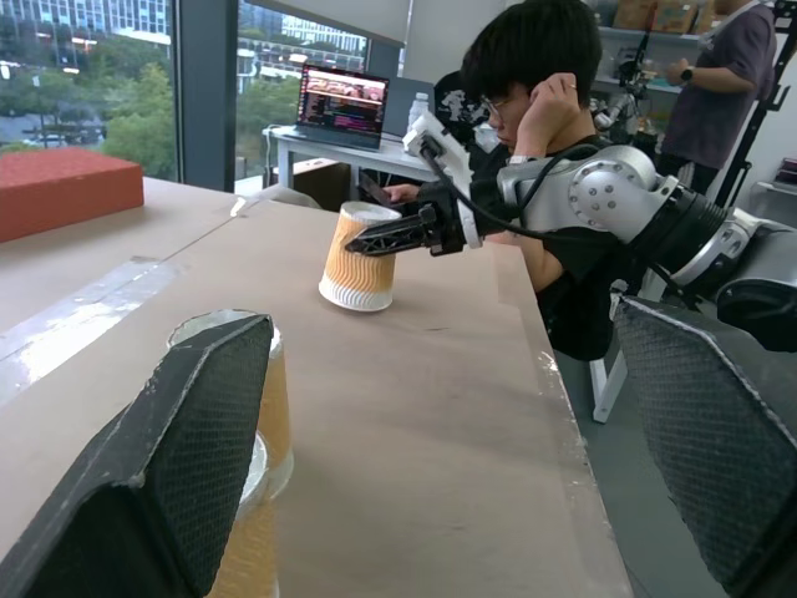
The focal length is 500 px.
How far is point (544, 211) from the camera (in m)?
0.373
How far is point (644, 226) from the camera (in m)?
0.343
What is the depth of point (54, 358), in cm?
33.0
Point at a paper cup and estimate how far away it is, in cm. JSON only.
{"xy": [358, 280], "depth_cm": 43.3}
